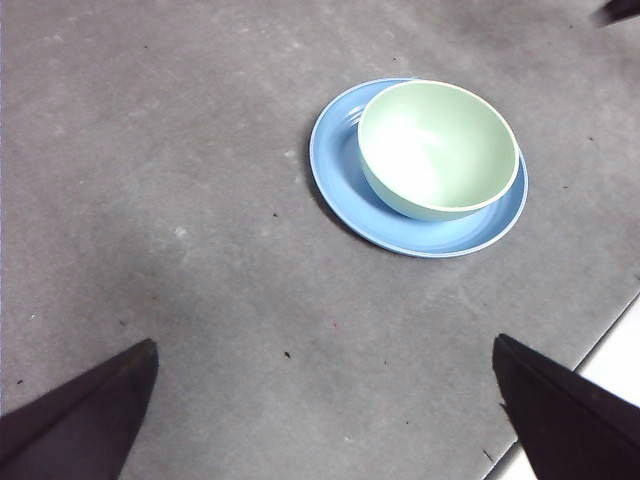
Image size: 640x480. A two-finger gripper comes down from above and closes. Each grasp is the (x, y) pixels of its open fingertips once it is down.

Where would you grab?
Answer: [[348, 127], [420, 159]]

